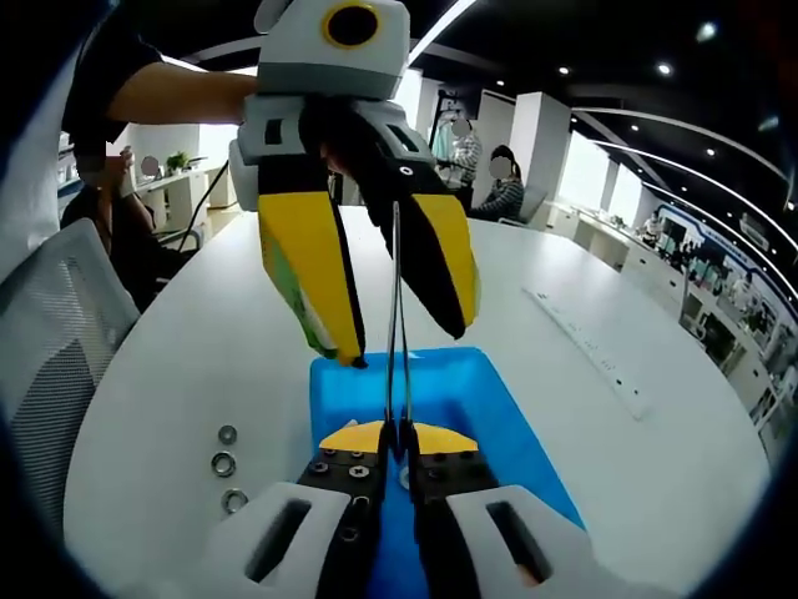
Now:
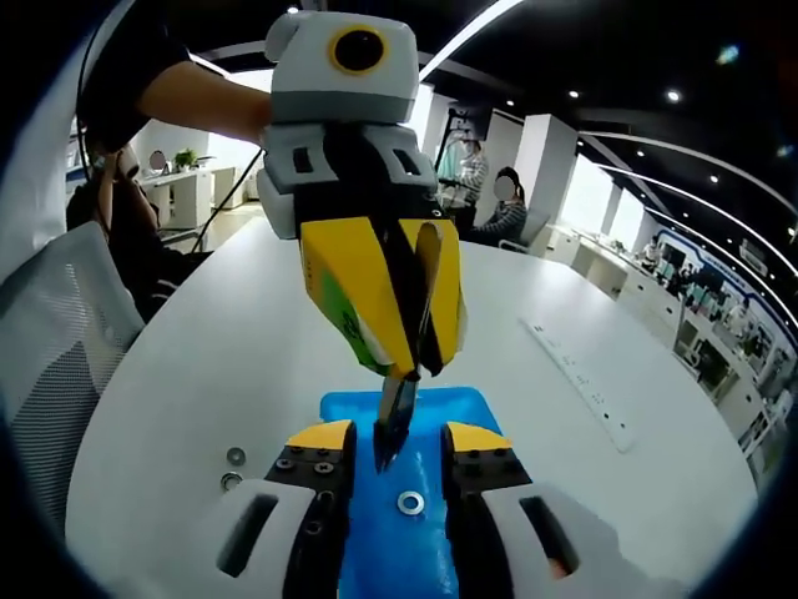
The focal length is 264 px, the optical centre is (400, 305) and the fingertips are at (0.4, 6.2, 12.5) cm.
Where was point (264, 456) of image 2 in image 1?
[259, 436]
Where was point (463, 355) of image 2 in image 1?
[479, 319]
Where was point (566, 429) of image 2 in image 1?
[579, 395]
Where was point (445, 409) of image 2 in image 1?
[447, 373]
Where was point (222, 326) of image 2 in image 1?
[215, 313]
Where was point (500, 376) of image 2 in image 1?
[507, 342]
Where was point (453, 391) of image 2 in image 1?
[457, 351]
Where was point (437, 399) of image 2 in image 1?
[440, 361]
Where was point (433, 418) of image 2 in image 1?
[435, 383]
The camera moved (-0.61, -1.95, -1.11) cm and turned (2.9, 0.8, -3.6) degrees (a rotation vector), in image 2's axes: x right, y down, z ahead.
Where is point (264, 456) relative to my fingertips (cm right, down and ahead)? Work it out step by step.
In image 1: (259, 436)
Lens distortion: noticeable, but triangulation still works here
With the camera's turn undone = (259, 436) rotated by (-2.9, -0.8, 3.6) degrees = (242, 445)
Shift in x = 242 - 264 = -22 px
Pixels from centre = 242 - 400 = -158 px
Depth = (focal length * move right - pixels from centre * move ahead) / shift = (264 * (-0.61) - (-158) * (-1.11)) / (-22) = (-161.04 - 175.38) / (-22) = -336.42 / (-22) = 15.3 cm
Right of the camera ≈ -10.1 cm
Down from the camera ≈ 11.2 cm
Offset = (right, down, depth) - fingertips = (-10.1, 11.2, 15.3) - (0.4, 6.2, 12.5) = (-10.5, 5.0, 2.8) cm
Between the fingers? no
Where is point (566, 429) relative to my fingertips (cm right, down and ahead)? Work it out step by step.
In image 1: (579, 395)
Lens distortion: too large to triangulate
Estimated depth ≈ 22.9 cm
Right of the camera ≈ 18.6 cm
Down from the camera ≈ 14.0 cm
Offset = (right, down, depth) - fingertips = (18.6, 14.0, 22.9) - (0.4, 6.2, 12.5) = (18.2, 7.8, 10.4) cm
Between the fingers? no
